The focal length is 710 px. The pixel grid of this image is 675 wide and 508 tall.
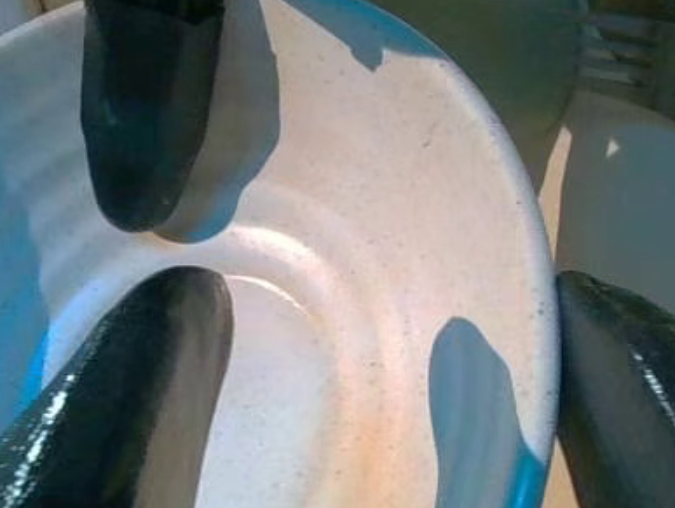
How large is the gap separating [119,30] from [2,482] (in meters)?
0.118

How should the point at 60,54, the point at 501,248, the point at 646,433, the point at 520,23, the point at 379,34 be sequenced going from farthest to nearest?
the point at 520,23 → the point at 60,54 → the point at 379,34 → the point at 501,248 → the point at 646,433

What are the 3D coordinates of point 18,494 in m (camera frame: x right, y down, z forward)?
(-0.028, 0.021, 0.062)

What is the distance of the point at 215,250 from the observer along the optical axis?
18.7cm

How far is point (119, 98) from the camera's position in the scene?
168 mm

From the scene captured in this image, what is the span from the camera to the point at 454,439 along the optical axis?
0.128 m

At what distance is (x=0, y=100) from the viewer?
0.181 meters

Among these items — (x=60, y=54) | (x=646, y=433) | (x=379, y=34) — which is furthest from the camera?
(x=60, y=54)

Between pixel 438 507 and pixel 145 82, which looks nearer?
pixel 438 507

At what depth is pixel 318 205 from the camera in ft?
0.556

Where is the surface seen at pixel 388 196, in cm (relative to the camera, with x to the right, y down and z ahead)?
(1.1, -1.2, 15.3)

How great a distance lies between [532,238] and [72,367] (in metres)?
0.065

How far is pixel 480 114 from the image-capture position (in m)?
0.122

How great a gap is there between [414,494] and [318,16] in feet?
0.327

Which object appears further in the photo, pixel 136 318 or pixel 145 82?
pixel 145 82

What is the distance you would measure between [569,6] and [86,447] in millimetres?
230

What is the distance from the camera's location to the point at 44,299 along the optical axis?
19.8 cm

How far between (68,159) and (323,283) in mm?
80

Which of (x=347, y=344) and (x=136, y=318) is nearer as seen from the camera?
(x=136, y=318)

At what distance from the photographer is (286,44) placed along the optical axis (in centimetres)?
16.0

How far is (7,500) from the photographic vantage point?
0.202ft

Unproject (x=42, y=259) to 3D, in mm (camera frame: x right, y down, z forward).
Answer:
(-82, 2, 197)

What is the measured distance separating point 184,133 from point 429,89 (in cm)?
6.6
